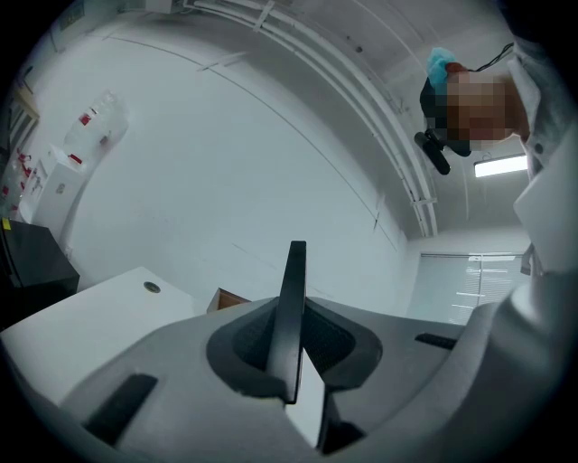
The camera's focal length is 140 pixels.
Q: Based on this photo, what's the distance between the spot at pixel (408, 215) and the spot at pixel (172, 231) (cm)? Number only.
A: 374.4
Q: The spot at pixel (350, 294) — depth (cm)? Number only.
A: 131.5
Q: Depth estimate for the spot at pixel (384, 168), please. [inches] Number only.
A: 79.0
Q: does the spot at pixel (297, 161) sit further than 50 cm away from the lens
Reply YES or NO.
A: YES
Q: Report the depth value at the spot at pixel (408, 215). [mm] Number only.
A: 2427
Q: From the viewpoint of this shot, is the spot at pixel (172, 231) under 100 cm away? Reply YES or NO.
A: YES
